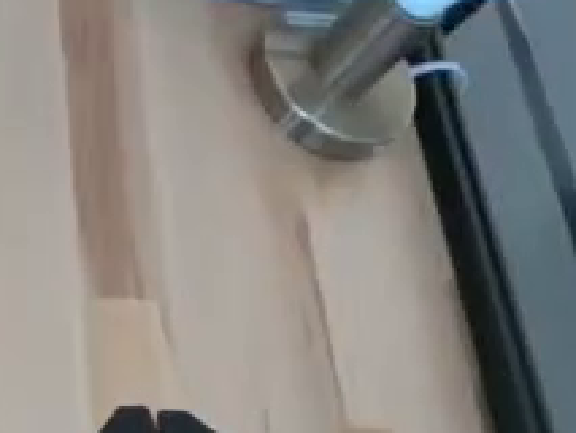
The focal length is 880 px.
* **the spot at pixel (x=520, y=334) camera depth:** 0.50 m.
* **the spot at pixel (x=33, y=177) camera range:** 0.39 m.
* **deeper of the spot at pixel (x=9, y=142) and the spot at pixel (x=566, y=47):** The spot at pixel (x=566, y=47).
* **distance from camera to the spot at pixel (x=471, y=39):** 2.39 m.
